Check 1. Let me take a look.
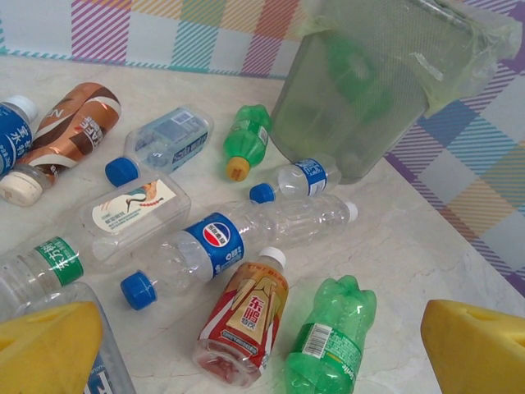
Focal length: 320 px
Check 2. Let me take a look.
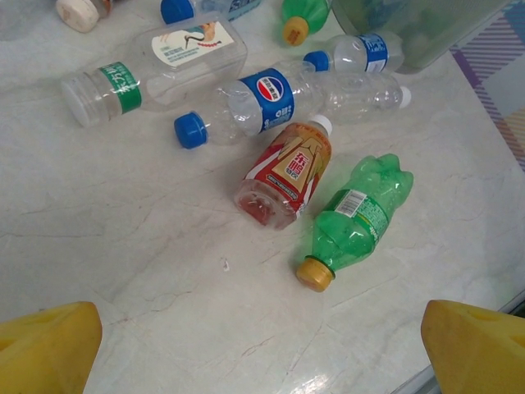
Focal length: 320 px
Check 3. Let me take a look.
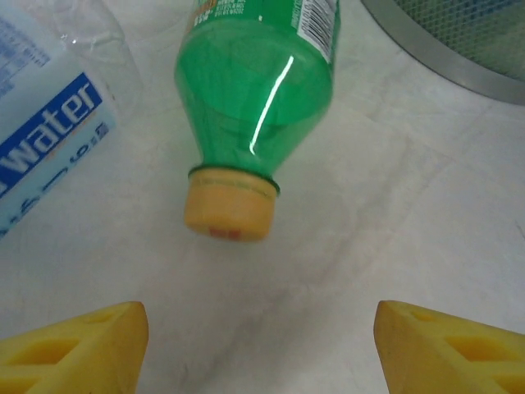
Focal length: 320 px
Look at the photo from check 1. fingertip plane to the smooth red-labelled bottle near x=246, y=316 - 12.4 cm
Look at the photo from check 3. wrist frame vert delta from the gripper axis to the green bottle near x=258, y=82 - 6.1 cm up
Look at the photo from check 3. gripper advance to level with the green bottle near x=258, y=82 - 3.8 cm
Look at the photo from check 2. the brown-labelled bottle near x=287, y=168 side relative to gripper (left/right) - right
